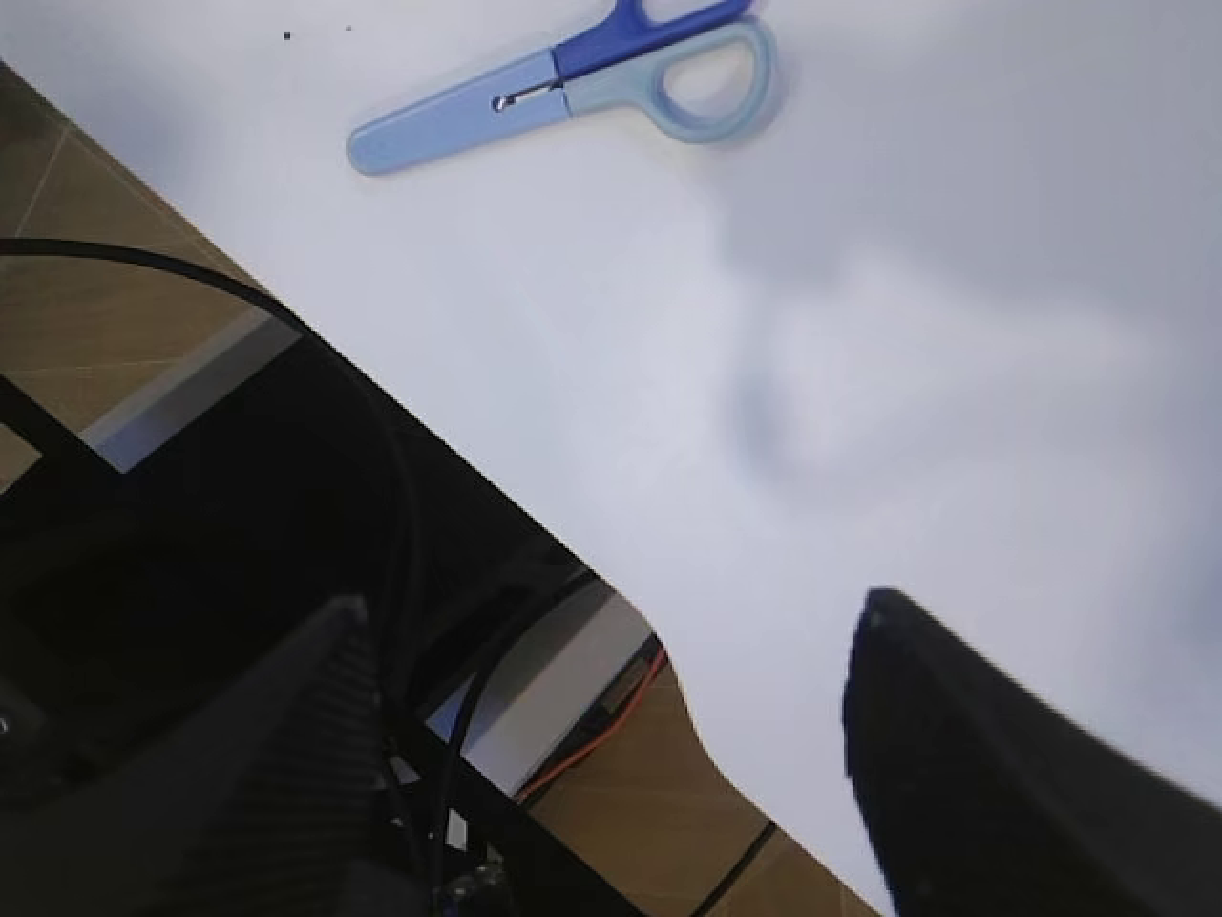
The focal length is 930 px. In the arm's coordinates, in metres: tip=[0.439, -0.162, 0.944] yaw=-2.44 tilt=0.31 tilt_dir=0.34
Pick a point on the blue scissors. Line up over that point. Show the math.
Blue scissors: pixel (575, 86)
Where the gripper would land: (750, 349)
Gap right in the picture ~ -0.050 m
Gap up in the picture ~ 0.068 m
Picture right, in the arm's axes = (cos(yaw), sin(yaw)) = (cos(-2.44), sin(-2.44)) = (-0.764, -0.645)
Picture up, in the arm's axes = (-sin(yaw), cos(yaw)) = (0.645, -0.764)
Move = gap right * picture right + gap up * picture up = -0.050 * (-0.764, -0.645) + 0.068 * (0.645, -0.764) = (0.082, -0.020) m
Target = tip + move = (0.439, -0.162) + (0.082, -0.020) = (0.521, -0.182) m
Length of the move = sqrt(0.082**2 + (-0.020)**2) = 0.084 m
Lined up before the move (within 0.02 m)? 0.084 >= 0.02, so no
